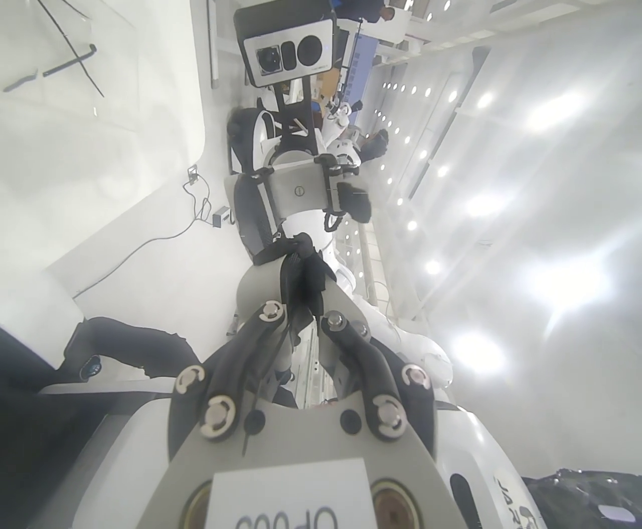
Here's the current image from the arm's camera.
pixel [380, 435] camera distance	55 mm
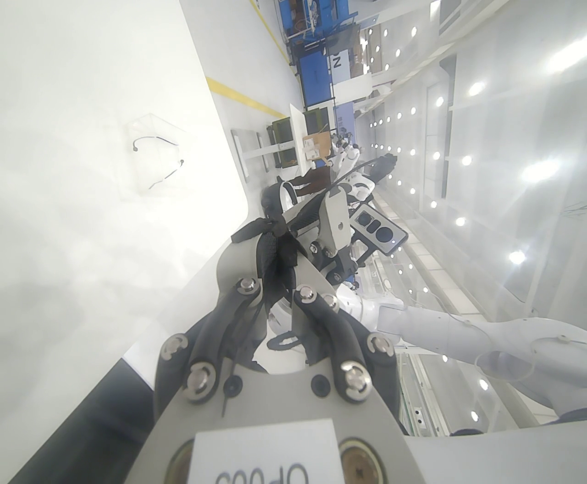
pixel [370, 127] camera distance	6424 mm
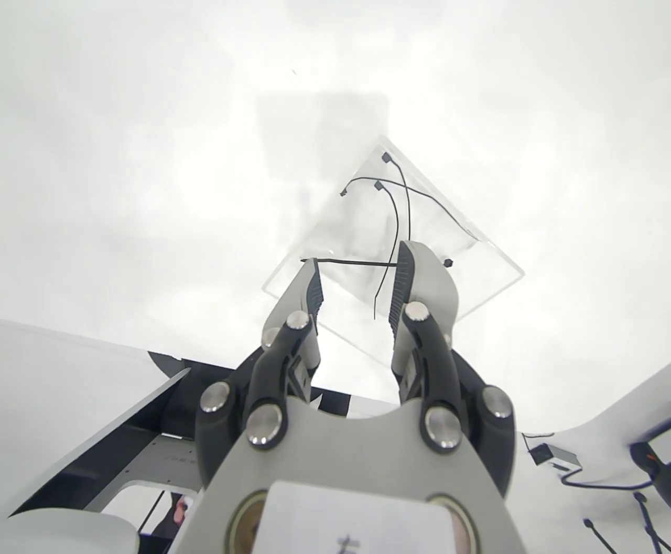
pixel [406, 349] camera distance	83 mm
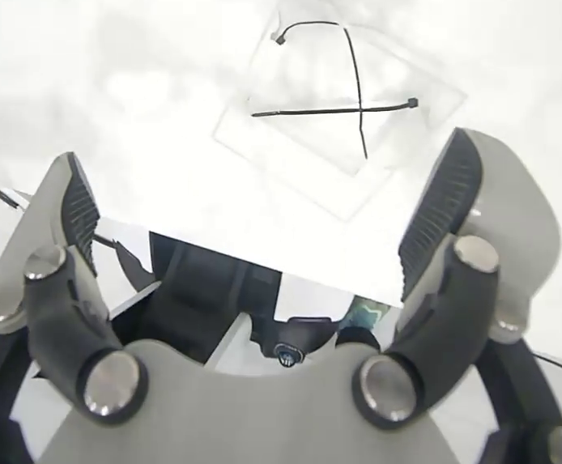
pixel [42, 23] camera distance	219 mm
